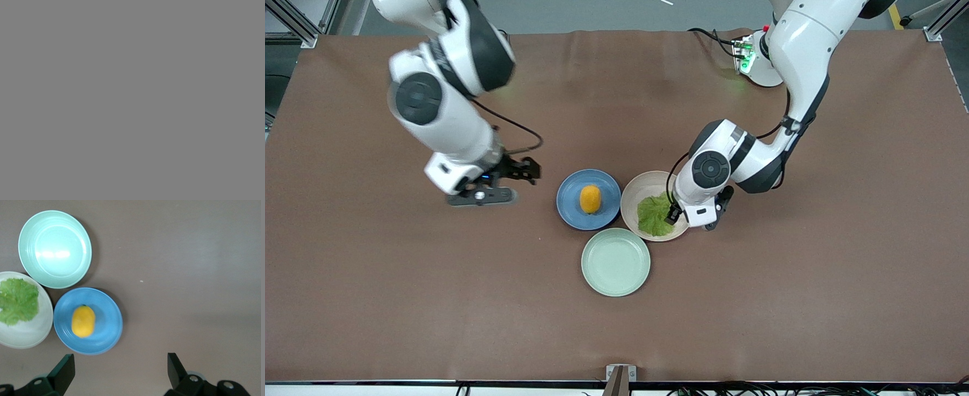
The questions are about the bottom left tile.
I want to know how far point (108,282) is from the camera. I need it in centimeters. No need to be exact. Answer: 44
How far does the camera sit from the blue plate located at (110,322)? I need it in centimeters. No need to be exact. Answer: 45
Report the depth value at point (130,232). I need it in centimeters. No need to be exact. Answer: 41
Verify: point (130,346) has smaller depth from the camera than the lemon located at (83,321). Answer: no
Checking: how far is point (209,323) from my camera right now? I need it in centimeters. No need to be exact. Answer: 45
